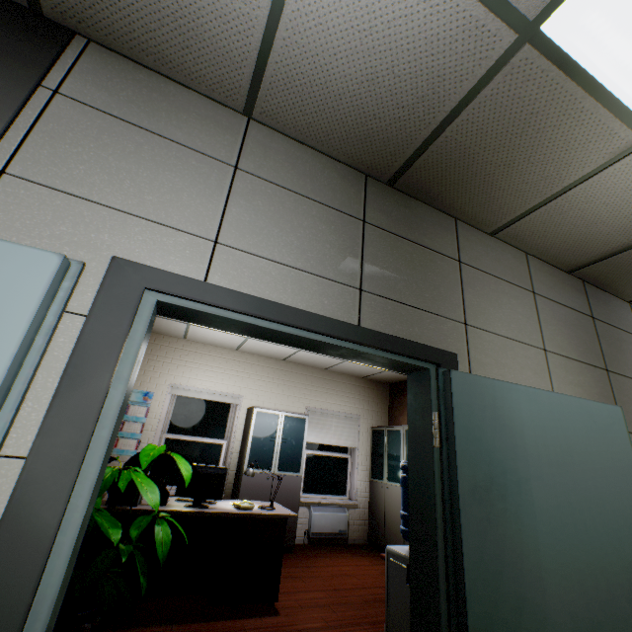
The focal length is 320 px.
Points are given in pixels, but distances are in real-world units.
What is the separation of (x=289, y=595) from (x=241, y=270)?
4099 mm

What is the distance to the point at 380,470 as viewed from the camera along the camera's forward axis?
6.41 meters

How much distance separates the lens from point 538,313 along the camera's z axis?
2506mm

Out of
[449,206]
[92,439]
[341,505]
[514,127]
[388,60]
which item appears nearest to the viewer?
[92,439]

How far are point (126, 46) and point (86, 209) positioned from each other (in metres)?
0.93

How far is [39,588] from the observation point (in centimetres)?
92

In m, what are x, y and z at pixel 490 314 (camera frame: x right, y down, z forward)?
(1.23, -0.01, 2.24)

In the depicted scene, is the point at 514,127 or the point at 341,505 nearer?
the point at 514,127

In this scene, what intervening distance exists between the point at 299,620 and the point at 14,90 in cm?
454

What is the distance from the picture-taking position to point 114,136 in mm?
1463

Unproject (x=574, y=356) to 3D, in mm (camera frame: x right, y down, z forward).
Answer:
(2061, 327, 2521)

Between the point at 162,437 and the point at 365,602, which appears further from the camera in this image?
the point at 162,437

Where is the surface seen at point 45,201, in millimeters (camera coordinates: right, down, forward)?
(-1070, -452, 1252)

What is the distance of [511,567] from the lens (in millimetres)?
1484

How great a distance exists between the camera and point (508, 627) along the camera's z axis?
1384 millimetres

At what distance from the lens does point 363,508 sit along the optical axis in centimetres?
652

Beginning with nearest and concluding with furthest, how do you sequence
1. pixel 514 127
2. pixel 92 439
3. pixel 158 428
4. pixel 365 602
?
pixel 92 439 < pixel 514 127 < pixel 365 602 < pixel 158 428

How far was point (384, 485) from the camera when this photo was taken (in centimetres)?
618

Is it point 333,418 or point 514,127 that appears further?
point 333,418

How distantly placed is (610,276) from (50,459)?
13.4ft

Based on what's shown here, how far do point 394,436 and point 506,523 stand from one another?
4.97 metres

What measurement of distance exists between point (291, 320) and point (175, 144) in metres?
1.06

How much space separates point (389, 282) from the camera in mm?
1915
